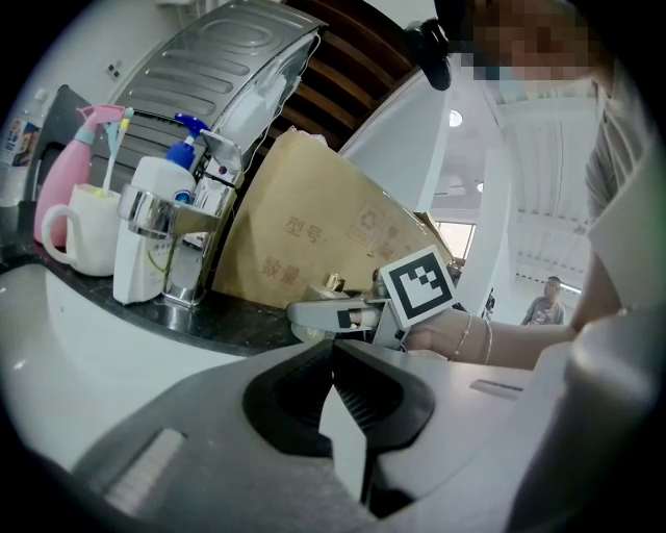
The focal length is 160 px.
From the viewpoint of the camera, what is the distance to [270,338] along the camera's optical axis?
0.179 metres

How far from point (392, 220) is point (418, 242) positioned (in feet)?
0.327

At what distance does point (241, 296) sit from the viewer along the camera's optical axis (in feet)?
0.789

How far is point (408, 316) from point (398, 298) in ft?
0.069

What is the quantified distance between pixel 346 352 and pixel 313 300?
119 millimetres

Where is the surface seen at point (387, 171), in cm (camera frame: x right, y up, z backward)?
(36.7, 63.0, -93.6)

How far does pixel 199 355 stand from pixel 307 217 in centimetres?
22.0

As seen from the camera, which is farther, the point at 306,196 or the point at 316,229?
the point at 316,229

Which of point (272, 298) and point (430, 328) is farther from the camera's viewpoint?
point (272, 298)

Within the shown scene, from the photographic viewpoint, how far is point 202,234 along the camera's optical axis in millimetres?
143

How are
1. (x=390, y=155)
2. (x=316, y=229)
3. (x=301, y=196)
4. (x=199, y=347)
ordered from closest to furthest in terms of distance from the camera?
1. (x=199, y=347)
2. (x=301, y=196)
3. (x=316, y=229)
4. (x=390, y=155)

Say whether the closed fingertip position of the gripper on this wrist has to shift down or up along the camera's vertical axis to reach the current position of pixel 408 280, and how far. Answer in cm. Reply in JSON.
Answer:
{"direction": "up", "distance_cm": 3.8}

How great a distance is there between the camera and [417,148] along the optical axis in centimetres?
75.2

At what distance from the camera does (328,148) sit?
0.207 m

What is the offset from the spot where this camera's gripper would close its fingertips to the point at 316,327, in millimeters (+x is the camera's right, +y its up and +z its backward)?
(-26, -16, -56)

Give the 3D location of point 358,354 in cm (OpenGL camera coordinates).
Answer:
(1.5, -5.2, -8.2)

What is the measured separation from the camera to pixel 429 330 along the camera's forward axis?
0.484 ft

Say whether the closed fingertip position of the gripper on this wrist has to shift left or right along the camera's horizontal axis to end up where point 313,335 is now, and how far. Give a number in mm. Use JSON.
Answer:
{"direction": "left", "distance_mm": 33}

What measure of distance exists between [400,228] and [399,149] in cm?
100.1

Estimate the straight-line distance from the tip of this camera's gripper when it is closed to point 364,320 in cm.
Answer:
5.8

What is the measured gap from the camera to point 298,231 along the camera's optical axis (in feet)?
0.773

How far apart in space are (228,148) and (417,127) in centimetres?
127.5

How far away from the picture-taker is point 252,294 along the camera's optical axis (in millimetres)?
244

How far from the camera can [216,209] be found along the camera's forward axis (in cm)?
14.6

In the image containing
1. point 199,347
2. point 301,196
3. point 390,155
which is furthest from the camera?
point 390,155

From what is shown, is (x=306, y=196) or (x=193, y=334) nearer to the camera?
(x=193, y=334)

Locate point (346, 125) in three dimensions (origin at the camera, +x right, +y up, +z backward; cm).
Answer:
(13.2, 142.9, -129.5)
